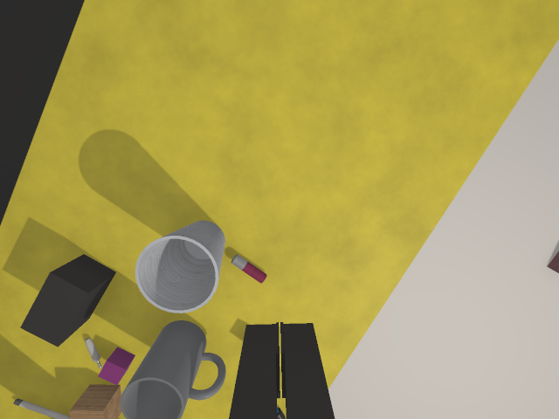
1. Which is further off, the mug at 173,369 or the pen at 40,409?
the pen
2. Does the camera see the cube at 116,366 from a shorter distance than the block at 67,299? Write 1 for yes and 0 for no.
0
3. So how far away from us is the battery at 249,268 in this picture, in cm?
about 38.5 centimetres
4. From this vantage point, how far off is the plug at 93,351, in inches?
about 16.2 inches
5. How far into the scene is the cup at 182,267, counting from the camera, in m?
about 0.356 metres
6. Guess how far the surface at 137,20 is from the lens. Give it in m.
about 0.338 metres
